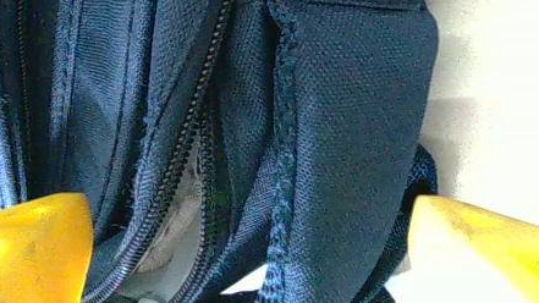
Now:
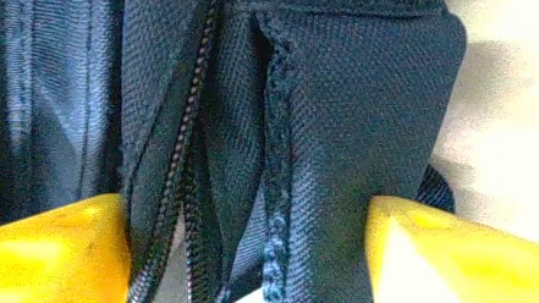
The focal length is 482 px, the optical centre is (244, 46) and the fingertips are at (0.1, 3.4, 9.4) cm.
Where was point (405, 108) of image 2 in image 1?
[394, 88]
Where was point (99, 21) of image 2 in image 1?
[141, 6]
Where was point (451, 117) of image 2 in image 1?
[431, 98]
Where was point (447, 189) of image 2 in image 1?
[431, 160]
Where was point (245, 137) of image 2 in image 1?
[254, 106]
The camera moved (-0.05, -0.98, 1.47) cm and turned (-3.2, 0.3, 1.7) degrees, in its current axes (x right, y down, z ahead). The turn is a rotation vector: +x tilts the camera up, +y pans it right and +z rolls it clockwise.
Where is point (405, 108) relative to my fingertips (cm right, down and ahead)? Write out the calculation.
Same point in image 1: (394, 88)
Lens distortion: small
With the camera's turn undone = (394, 88) rotated by (3.2, -0.3, -1.7) degrees = (392, 57)
Disparity in y = 57 − 108 = -51 px
Pixels from centre = 57 − 46 = 11 px
Depth = (focal length × move down − pixels from centre × move ahead) ÷ disparity = (482 × (-0.98) − 11 × 1.47) ÷ (-51) = (-472.36 − 16.17) ÷ (-51) = -488.53 ÷ (-51) = 9.6 cm
Right of the camera = (x − centre x) × depth ÷ focal length = (405 − 244) × 9.6 ÷ 482 = 3.2 cm
Down from the camera = (y − centre y) × depth ÷ focal length = (108 − 46) × 9.6 ÷ 482 = 1.2 cm
Offset = (right, down, depth) − fingertips = (3.2, 1.2, 9.6) − (0.1, 3.4, 9.4) = (3.1, -2.2, 0.2) cm
Would closing now pinch that exact spot? no
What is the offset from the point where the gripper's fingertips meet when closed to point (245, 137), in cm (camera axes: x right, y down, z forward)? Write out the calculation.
Same point in image 1: (254, 106)
Lens distortion: small
With the camera's turn undone = (254, 106) rotated by (3.2, -0.3, -1.7) degrees = (253, 79)
Disparity in y = 79 − 137 = -58 px
Pixels from centre = 79 − 46 = 33 px
Depth = (focal length × move down − pixels from centre × move ahead) ÷ disparity = (482 × (-0.98) − 33 × 1.47) ÷ (-58) = (-472.36 − 48.51) ÷ (-58) = -520.87 ÷ (-58) = 9.0 cm
Right of the camera = (x − centre x) × depth ÷ focal length = (245 − 244) × 9.0 ÷ 482 = 0.0 cm
Down from the camera = (y − centre y) × depth ÷ focal length = (137 − 46) × 9.0 ÷ 482 = 1.7 cm
Offset = (right, down, depth) − fingertips = (0.0, 1.7, 9.0) − (0.1, 3.4, 9.4) = (-0.1, -1.7, -0.4) cm
Would closing now pinch that exact spot? maybe
